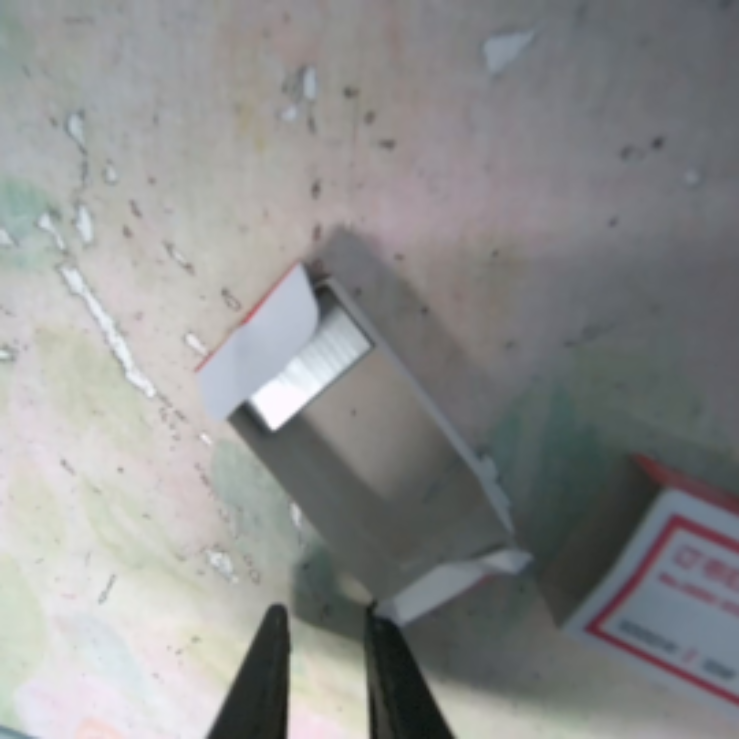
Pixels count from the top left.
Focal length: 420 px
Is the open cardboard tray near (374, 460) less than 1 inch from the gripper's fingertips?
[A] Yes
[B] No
B
